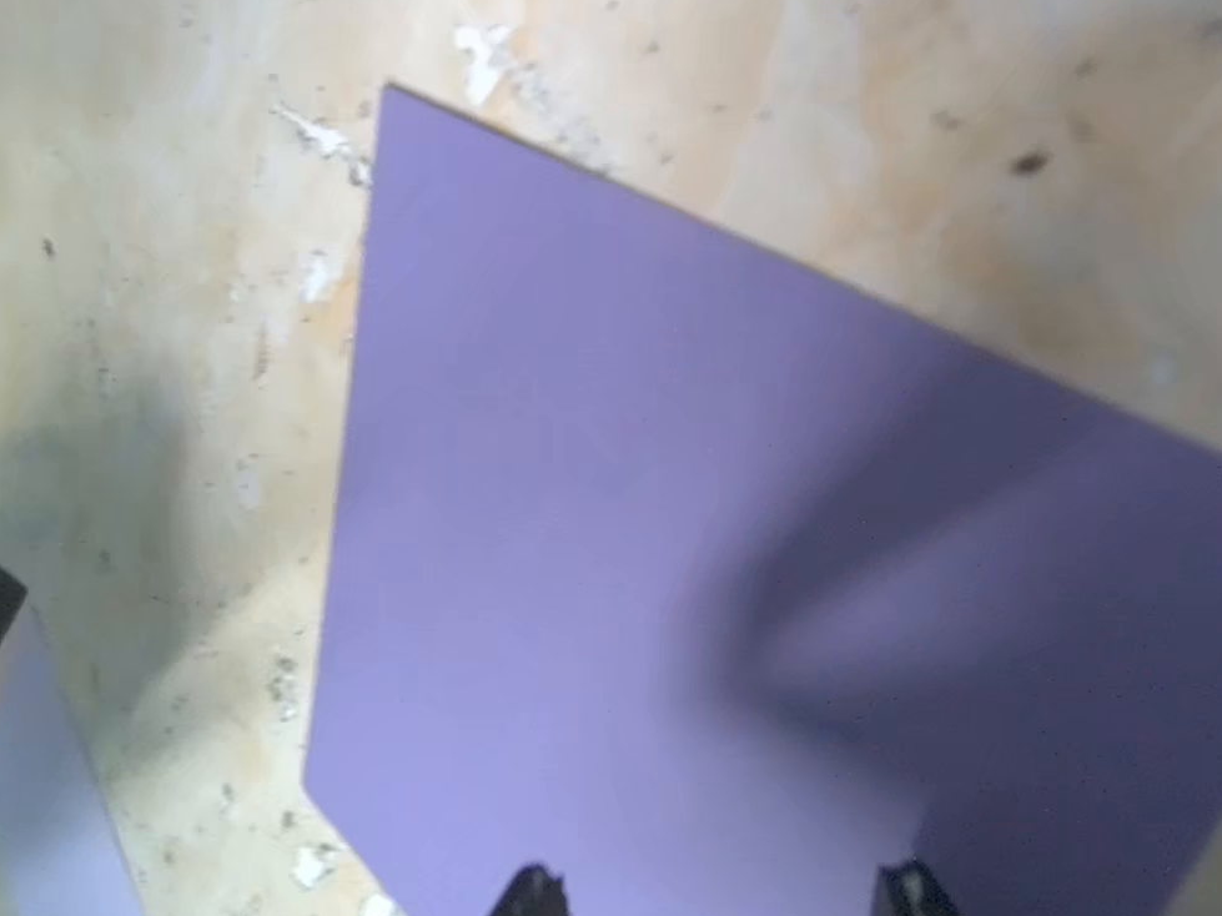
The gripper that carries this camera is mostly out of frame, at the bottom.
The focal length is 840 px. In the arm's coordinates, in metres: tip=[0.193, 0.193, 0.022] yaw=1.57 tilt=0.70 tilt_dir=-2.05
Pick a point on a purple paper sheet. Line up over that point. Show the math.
Purple paper sheet: pixel (778, 600)
Spot straight below the gripper: (783, 830)
Error right in the image ≈ -0.001 m
Error up in the image ≈ 0.028 m
Image right, in the arm's axes = (cos(yaw), sin(yaw)) = (cos(1.57), sin(1.57)) = (0.001, 1.000)
Image up, in the arm's axes = (-sin(yaw), cos(yaw)) = (-1.000, 0.001)
Move = error right × image right + error up × image up = -0.001 × (0.001, 1.000) + 0.028 × (-1.000, 0.001) = (-0.028, -0.001) m
Goal = tip + move = (0.193, 0.193) + (-0.028, -0.001) = (0.165, 0.192) m
Length of the move = √((-0.028)² + (-0.001)²) = 0.028 m
Lined up before the move (within 0.02 m)? 0.028 ≥ 0.02, so no
